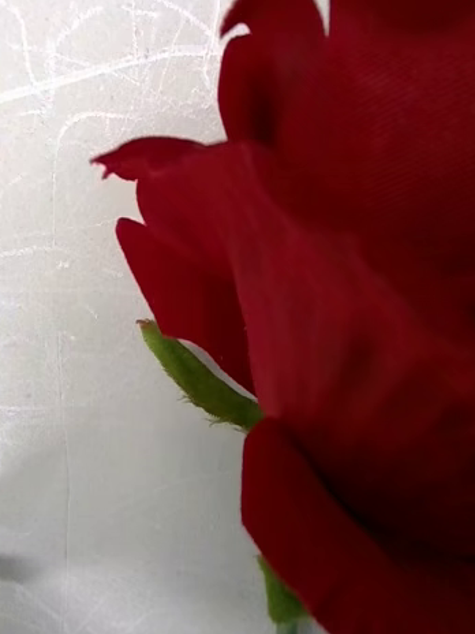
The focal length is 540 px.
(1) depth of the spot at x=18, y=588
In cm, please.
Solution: 11.2 cm
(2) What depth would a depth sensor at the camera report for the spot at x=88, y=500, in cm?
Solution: 10.9 cm
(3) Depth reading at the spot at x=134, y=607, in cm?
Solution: 11.2 cm
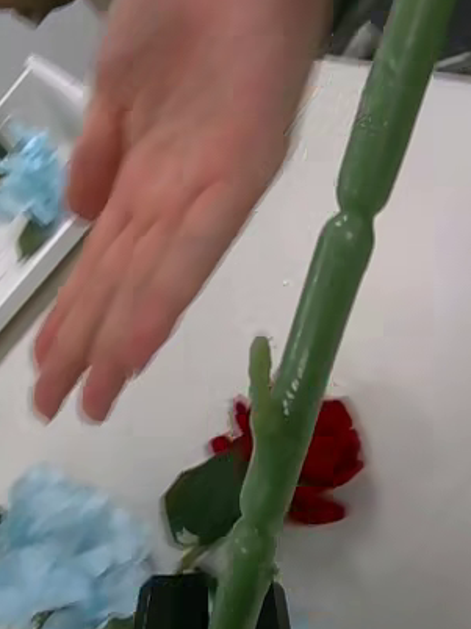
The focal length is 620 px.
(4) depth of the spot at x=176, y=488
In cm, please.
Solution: 34.9 cm
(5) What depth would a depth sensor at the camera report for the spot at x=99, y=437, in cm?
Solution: 53.8 cm
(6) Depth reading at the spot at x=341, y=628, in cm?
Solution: 34.1 cm
